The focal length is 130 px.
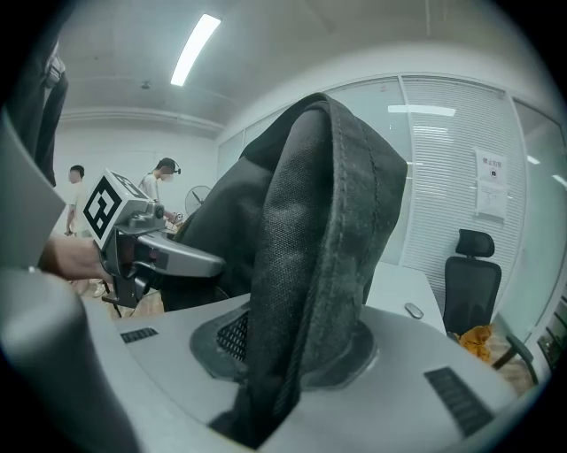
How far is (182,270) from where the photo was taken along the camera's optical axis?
0.112m

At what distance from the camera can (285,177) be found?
76 mm

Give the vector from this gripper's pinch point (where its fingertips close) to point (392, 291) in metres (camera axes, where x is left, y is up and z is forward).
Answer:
(-0.592, -0.305, 0.460)

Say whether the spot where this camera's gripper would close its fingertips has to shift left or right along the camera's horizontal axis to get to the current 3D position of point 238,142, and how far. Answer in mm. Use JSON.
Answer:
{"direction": "left", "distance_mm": 756}

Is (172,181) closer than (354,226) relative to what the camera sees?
No

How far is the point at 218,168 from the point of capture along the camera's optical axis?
2.518 meters

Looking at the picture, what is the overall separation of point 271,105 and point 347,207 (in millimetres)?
2111

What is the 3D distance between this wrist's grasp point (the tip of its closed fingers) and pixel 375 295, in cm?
71.9

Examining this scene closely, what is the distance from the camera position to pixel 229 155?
7.153 feet

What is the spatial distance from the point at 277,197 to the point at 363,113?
138.5cm

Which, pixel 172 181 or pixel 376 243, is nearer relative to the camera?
pixel 376 243

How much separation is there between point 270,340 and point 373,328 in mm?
54

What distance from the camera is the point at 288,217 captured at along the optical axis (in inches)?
2.84

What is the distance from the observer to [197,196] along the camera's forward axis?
229.6 cm

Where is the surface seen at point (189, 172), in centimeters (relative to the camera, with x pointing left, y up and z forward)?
(192.9, 107.5, 227.9)

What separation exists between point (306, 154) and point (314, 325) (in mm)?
93

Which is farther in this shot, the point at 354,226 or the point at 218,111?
the point at 218,111

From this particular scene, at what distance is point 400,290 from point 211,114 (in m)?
3.843

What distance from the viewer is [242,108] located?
183.1 centimetres

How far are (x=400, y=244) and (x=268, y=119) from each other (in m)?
2.037

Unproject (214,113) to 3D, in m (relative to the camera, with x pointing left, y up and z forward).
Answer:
(1.483, 2.404, 2.170)

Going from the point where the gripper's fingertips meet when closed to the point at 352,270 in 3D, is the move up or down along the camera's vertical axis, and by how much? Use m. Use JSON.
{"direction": "up", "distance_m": 0.031}

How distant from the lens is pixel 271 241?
71 mm

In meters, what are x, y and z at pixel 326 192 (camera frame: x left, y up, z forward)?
(-0.024, 0.019, 0.074)

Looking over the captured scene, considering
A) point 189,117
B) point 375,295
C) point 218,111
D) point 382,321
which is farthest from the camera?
point 218,111

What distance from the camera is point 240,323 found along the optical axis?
0.214 ft

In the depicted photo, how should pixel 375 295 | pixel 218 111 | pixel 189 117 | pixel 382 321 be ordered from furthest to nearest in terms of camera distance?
pixel 218 111
pixel 189 117
pixel 375 295
pixel 382 321
